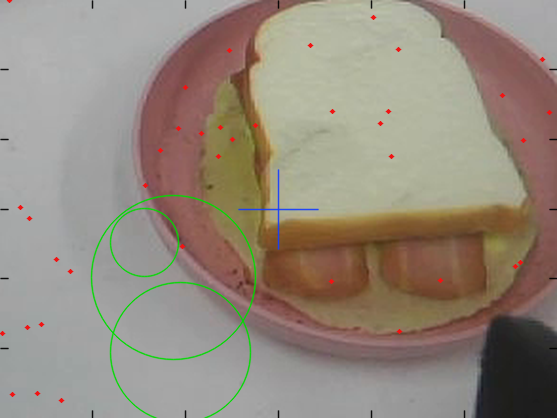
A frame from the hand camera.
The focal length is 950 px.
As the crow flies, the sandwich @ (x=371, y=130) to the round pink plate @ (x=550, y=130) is 10 centimeters.
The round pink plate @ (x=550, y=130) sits 46 centimeters from the camera.
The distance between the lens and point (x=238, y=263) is 42 centimeters.
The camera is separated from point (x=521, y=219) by 40 centimeters.
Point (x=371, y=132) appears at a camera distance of 41 centimeters.
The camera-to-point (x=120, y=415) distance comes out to 38 centimeters.
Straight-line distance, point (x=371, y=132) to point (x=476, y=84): 6 centimeters.
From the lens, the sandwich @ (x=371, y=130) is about 41 centimeters away.
